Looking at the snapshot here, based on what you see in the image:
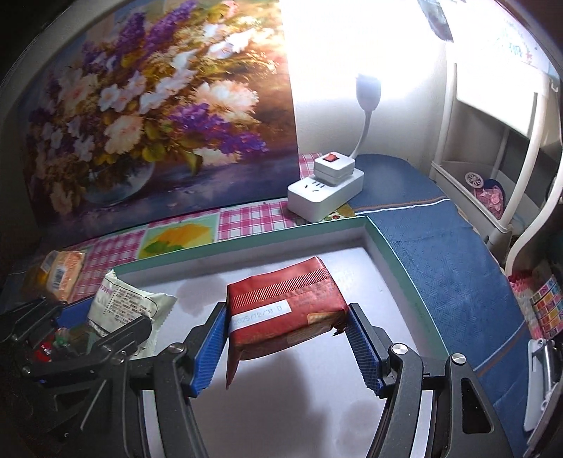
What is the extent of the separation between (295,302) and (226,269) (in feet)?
0.406

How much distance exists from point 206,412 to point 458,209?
407 mm

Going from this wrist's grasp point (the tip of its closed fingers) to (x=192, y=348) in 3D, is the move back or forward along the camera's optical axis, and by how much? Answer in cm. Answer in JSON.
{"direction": "back", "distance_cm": 5.7}

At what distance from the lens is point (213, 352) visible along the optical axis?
8.4 cm

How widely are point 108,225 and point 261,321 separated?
0.351 metres

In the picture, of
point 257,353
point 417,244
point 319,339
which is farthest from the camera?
point 417,244

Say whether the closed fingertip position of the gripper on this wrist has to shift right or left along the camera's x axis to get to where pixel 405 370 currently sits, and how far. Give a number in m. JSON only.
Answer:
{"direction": "right", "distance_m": 0.041}

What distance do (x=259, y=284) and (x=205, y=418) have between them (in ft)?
0.387

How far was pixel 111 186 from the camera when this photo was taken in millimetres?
248

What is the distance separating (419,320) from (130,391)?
18.7 centimetres

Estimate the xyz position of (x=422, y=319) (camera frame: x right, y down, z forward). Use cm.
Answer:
(10.8, 5.6, 13.8)

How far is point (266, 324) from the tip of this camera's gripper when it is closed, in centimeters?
3.1

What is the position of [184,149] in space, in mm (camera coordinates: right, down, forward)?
(-134, -131, 244)

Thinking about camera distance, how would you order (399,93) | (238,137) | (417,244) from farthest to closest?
1. (399,93)
2. (238,137)
3. (417,244)

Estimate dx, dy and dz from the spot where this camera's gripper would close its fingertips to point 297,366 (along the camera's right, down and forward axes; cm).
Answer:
(0.8, 5.3, 1.6)

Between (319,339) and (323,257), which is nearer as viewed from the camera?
(319,339)

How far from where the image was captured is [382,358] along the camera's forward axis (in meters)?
0.067

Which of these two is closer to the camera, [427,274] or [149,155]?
[427,274]

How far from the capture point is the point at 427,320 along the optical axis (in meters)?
0.132

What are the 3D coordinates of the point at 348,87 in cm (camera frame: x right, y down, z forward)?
(11.5, -29.0, 30.0)

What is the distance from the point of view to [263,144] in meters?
0.255

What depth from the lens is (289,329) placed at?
0.098 m

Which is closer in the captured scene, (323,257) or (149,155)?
(323,257)

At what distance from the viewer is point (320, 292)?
11.0 centimetres

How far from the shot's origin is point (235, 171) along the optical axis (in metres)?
0.270

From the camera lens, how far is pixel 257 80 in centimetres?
20.9

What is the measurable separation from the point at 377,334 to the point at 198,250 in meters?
0.176
